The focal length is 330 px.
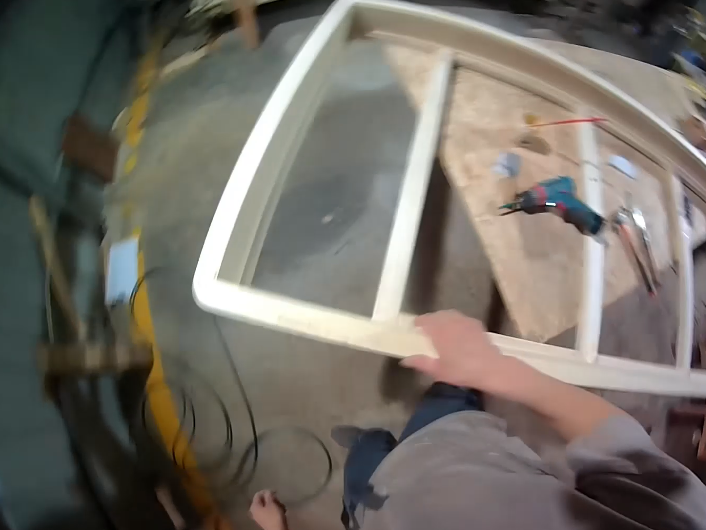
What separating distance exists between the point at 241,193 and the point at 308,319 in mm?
241

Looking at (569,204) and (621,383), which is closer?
(621,383)

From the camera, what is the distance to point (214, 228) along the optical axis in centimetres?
51.3

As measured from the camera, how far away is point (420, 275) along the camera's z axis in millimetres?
1454

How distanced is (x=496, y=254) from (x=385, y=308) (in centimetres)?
27.5

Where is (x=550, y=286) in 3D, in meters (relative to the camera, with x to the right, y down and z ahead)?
(0.435, 0.043, 0.621)

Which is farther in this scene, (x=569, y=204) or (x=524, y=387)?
(x=569, y=204)

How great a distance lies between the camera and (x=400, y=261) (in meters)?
0.598

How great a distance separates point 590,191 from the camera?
0.696 metres

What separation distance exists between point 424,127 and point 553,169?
37.6 cm

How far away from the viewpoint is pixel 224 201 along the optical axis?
0.520 m

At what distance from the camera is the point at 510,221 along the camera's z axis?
67.0cm

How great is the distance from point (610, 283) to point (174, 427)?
177.3cm

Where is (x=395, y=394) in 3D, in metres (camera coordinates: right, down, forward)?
(0.180, 0.571, 1.345)

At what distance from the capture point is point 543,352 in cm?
52.1

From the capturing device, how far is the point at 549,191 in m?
0.649

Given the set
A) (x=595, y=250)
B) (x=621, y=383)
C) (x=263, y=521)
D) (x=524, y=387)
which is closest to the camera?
(x=524, y=387)

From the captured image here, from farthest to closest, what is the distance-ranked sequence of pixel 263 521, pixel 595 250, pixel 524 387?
pixel 595 250 > pixel 263 521 > pixel 524 387

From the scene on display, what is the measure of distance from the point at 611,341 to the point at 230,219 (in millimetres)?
2005

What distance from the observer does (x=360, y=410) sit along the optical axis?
1.344 metres

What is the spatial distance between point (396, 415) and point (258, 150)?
4.003ft

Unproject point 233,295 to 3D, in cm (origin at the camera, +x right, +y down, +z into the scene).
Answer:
(-18.7, 4.4, 48.0)

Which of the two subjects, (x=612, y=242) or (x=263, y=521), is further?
(x=612, y=242)
